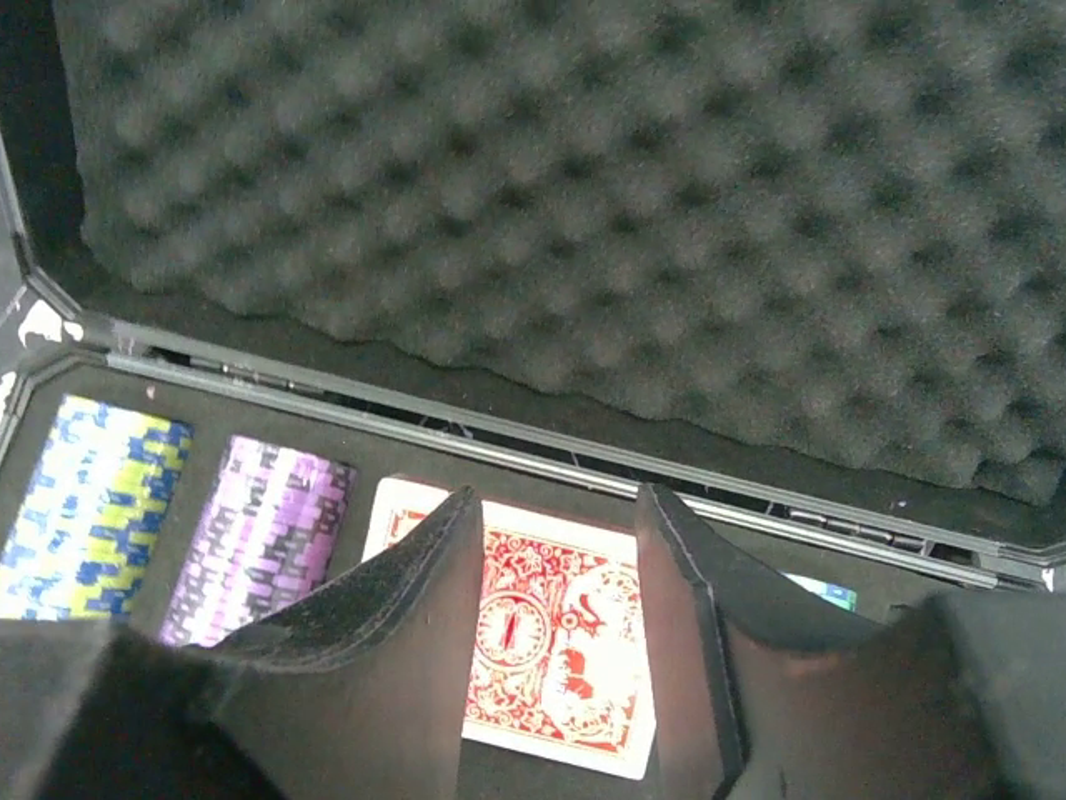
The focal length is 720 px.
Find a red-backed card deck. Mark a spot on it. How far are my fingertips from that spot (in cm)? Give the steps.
Where the fingertips would meet: at (531, 493), depth ≈ 14.9 cm
Red-backed card deck: at (560, 679), depth ≈ 20.2 cm
Ahead = object depth - fingertip depth = 20.2 - 14.9 = 5.3 cm
Right of the fingertips ≈ 0.5 cm
Down from the fingertips ≈ 5.8 cm
Straight-line distance = √(ahead² + right² + down²) = √(5.3² + 0.5² + 5.8²) = 7.9 cm
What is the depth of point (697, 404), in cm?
22.4
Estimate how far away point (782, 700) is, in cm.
5.2
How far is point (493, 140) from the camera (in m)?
0.195
